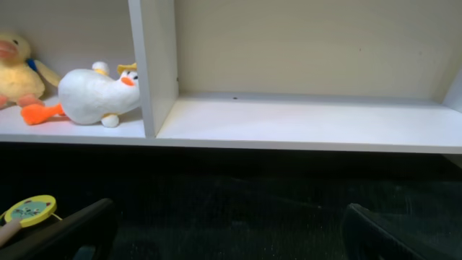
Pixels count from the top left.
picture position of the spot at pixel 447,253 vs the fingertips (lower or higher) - lower
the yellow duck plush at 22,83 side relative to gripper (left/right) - left
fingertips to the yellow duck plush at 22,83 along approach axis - 29.1 centimetres
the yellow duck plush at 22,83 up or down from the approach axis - down
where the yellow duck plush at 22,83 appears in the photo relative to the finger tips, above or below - above
